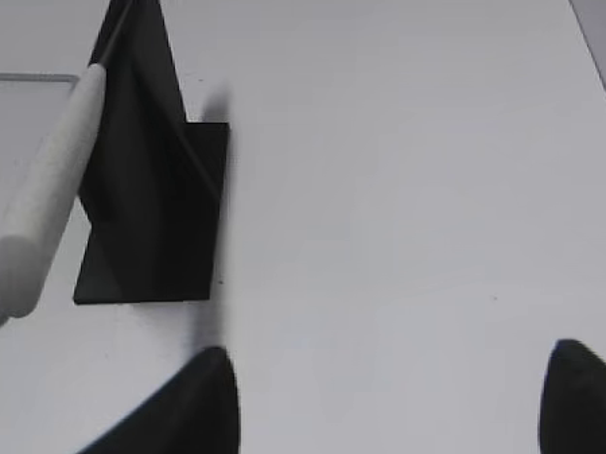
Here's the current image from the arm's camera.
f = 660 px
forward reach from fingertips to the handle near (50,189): 0.151 metres.
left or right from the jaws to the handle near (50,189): Left.
